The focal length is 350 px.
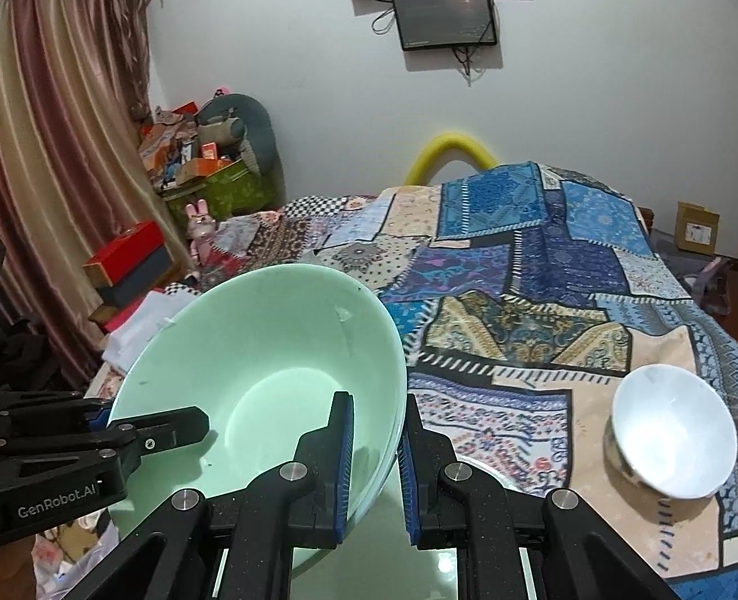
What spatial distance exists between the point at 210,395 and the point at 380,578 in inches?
7.03

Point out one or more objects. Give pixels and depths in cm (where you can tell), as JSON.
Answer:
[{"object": "green plate", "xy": [395, 584], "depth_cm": 18.9}, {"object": "yellow foam arch", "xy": [449, 141], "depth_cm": 141.8}, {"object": "cardboard box", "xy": [695, 228]}, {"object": "white bowl", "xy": [672, 431]}]

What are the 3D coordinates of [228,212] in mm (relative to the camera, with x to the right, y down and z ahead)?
(-671, -426, 1544)

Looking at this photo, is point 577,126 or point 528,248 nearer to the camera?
point 528,248

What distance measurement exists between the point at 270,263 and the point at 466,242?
58.1 cm

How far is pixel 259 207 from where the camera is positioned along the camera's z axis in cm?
172.4

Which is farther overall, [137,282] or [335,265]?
[137,282]

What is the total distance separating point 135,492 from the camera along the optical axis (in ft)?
0.368

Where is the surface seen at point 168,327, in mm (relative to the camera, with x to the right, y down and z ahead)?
(-106, 13, 163)

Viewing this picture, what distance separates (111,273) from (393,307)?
0.934 meters

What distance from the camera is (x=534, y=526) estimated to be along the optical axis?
0.061 m

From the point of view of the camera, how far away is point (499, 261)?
24.60 inches

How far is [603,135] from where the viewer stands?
1137 mm

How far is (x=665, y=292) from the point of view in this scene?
42.1 cm

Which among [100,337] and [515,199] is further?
[100,337]

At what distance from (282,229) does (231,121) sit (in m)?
0.886

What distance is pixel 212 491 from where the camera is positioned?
136mm

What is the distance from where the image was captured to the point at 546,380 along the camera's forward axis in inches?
12.56
